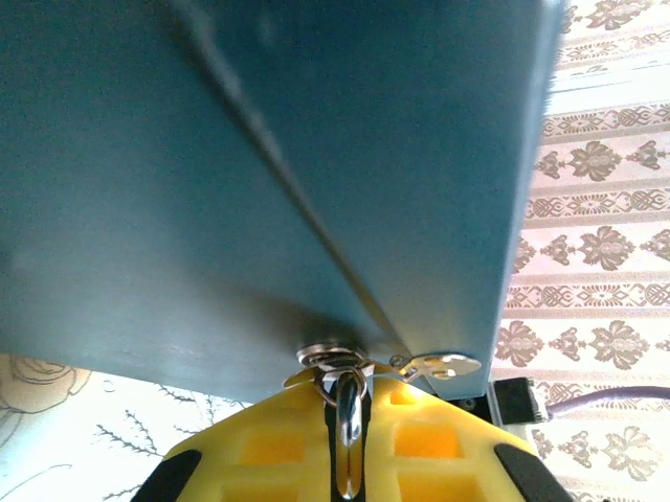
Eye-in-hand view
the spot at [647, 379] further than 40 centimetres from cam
Yes.
